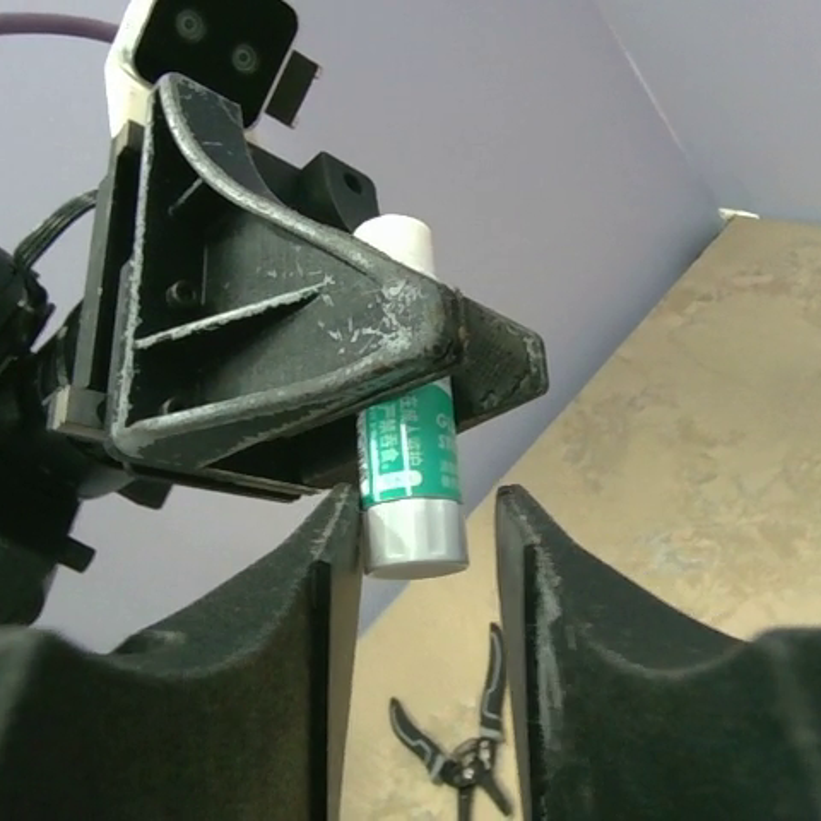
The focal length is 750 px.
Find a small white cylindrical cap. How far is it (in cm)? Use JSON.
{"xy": [390, 231], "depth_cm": 15.7}
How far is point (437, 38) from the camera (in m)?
0.657
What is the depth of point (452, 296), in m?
0.130
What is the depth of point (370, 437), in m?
0.141
